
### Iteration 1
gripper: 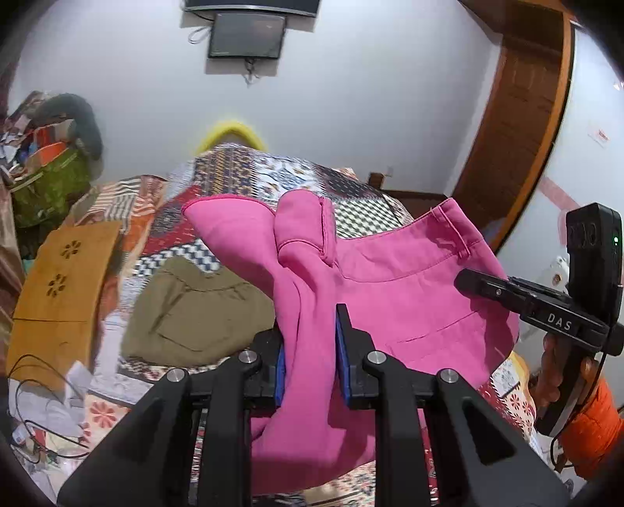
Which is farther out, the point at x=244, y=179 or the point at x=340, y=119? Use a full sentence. Comparing the point at x=244, y=179 with the point at x=340, y=119, the object at greater depth is the point at x=340, y=119.
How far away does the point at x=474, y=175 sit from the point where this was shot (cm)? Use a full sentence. Measured from the camera, the point at x=474, y=175 is 183.4 centimetres away.

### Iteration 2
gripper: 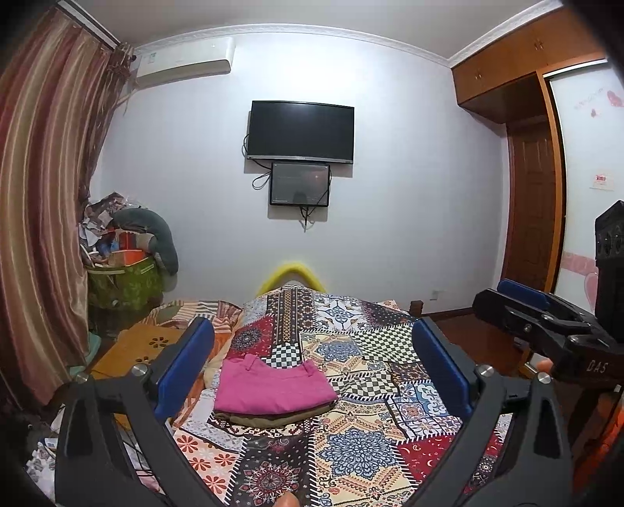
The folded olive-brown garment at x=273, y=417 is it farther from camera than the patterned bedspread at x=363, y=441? Yes
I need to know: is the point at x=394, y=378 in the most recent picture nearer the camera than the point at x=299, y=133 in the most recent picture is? Yes
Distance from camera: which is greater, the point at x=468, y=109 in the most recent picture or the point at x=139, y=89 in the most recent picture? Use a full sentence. In terms of distance to the camera, between the point at x=468, y=109 in the most recent picture and the point at x=139, y=89 in the most recent picture the larger belongs to the point at x=468, y=109 in the most recent picture.
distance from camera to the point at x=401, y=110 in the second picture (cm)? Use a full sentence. The point at x=401, y=110 in the second picture is at a depth of 160.0 centimetres.
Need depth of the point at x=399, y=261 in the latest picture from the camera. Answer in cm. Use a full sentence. The point at x=399, y=261 in the latest picture lies at roughly 183.1 centimetres from the camera.
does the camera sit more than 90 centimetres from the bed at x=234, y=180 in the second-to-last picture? No
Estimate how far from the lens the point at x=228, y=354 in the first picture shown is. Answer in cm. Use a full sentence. The point at x=228, y=354 in the first picture shown has a depth from the camera of 29.4 centimetres.
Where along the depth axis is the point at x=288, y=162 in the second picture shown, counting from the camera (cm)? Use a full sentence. Measured from the camera, the point at x=288, y=162 in the second picture shown is 152.6 centimetres away.
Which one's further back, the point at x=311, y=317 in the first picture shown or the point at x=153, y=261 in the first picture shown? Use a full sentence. Comparing the point at x=153, y=261 in the first picture shown and the point at x=311, y=317 in the first picture shown, the more distant object is the point at x=153, y=261 in the first picture shown.
